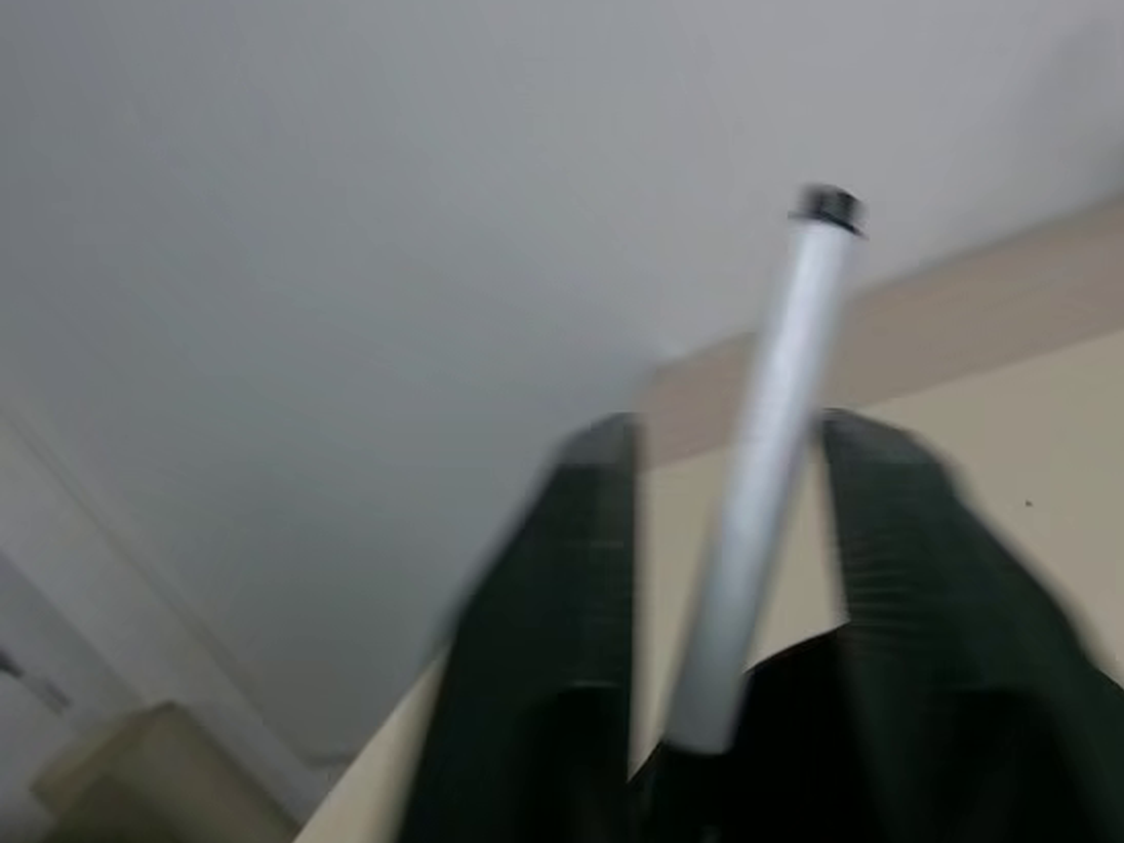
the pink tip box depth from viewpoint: not found
the white marker estimated length: 7.4 centimetres
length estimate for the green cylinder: green cylinder not visible
